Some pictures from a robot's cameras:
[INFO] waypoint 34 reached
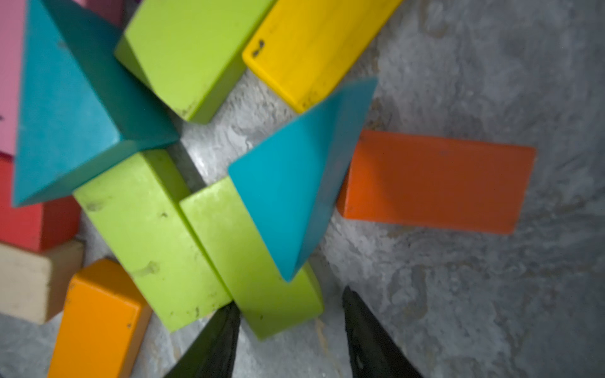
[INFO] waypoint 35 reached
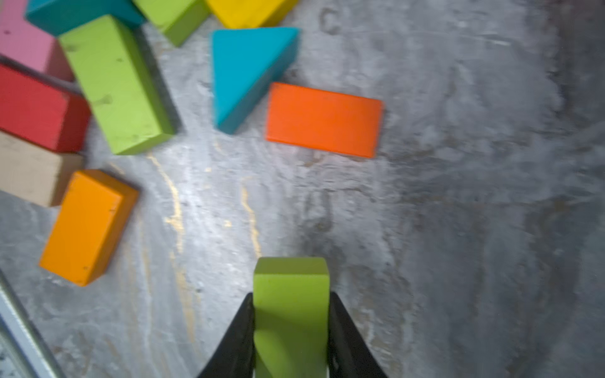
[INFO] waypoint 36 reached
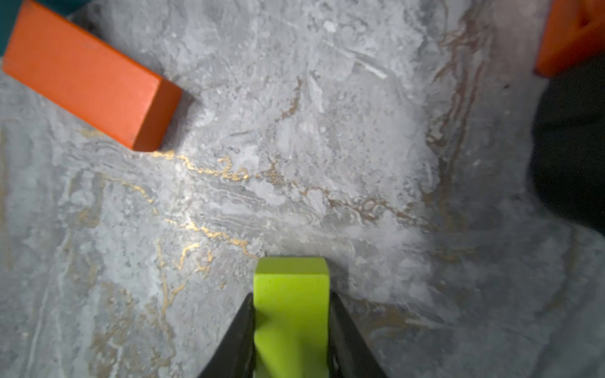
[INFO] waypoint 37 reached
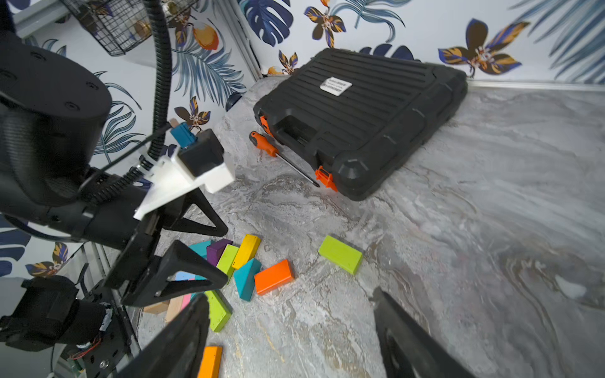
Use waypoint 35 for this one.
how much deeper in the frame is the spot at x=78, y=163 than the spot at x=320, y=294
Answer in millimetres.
roughly 44 mm
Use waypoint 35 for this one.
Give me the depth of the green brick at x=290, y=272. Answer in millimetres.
roughly 80 mm
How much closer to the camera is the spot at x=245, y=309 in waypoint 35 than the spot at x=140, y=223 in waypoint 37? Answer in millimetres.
101 mm
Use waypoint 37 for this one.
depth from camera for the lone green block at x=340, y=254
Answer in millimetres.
roughly 316 mm
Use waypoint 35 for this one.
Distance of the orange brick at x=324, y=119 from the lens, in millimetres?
roughly 116 mm
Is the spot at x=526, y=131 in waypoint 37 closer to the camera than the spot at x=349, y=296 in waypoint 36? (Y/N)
N
